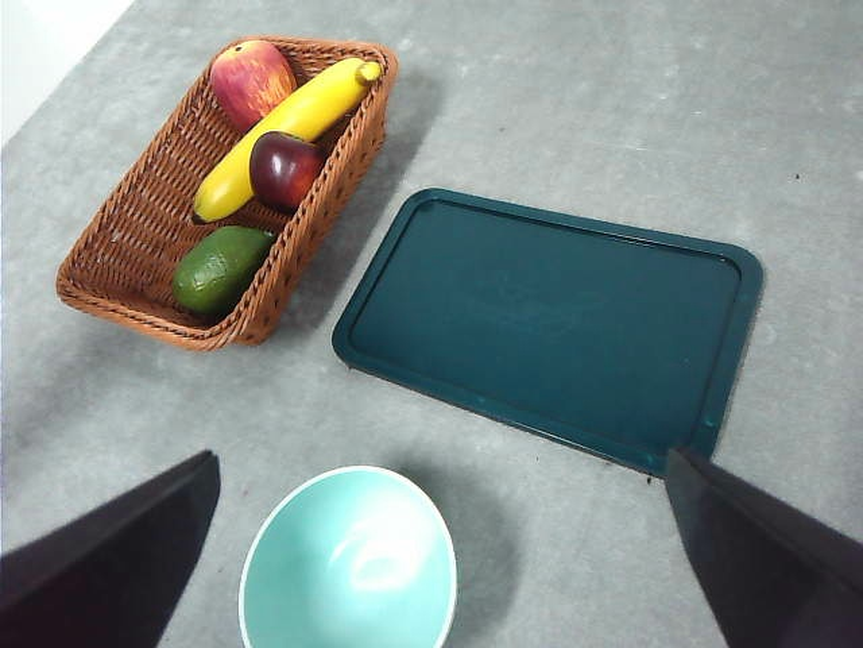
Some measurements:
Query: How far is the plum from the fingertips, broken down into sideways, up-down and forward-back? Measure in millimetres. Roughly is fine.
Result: 120 to the left, 14 up and 371 forward
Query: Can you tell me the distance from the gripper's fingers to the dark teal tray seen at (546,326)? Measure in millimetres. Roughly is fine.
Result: 301
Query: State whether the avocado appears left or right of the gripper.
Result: left
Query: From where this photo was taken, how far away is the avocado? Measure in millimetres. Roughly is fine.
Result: 443
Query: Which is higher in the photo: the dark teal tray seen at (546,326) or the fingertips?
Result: the dark teal tray seen at (546,326)
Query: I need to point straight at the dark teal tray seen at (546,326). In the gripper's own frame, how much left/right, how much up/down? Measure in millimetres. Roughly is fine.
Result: 71 to the right and 80 down
